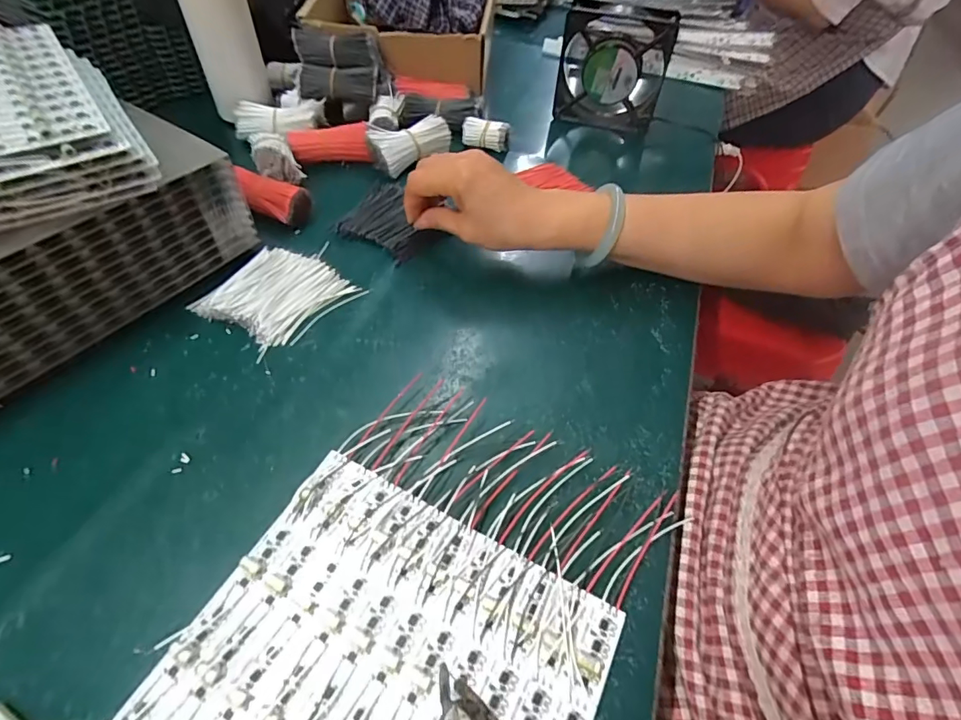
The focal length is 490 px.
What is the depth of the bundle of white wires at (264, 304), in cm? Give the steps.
Opposite edges: (186, 307), (365, 291)
True size ≈ 14.7 cm
Size in pixels = √((365 − 186)² + (307 − 291)²) = 180 px
Depth = focal length × true size / size in pixels = 490 × 14.7 / 180 = 40.0 cm
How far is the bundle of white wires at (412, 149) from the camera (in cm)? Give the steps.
Opposite edges: (372, 155), (452, 138)
True size ≈ 8.8 cm
Size in pixels = √((452 − 372)² + (155 − 138)²) = 82 px
Depth = focal length × true size / size in pixels = 490 × 8.8 / 82 = 52.6 cm
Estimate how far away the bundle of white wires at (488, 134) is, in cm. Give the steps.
Opposite edges: (462, 130), (508, 139)
True size ≈ 5.3 cm
Size in pixels = √((508 − 462)² + (139 − 130)²) = 47 px
Depth = focal length × true size / size in pixels = 490 × 5.3 / 47 = 55.3 cm
